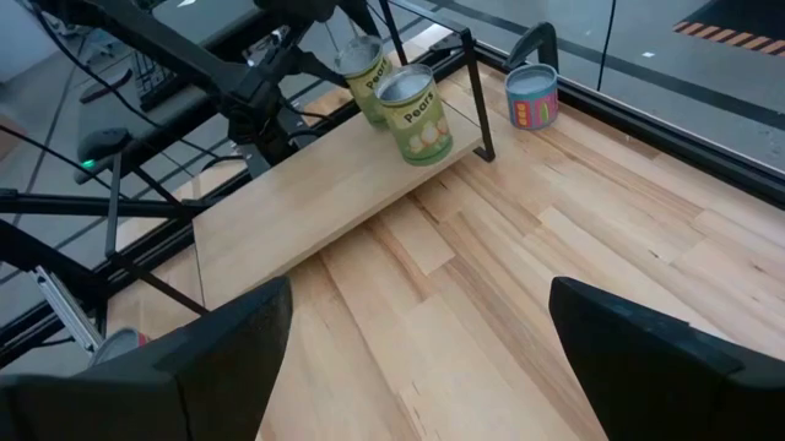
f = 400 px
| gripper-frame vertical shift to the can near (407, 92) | Up 3.7 cm. |
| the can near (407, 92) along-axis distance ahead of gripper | 35.7 cm. |
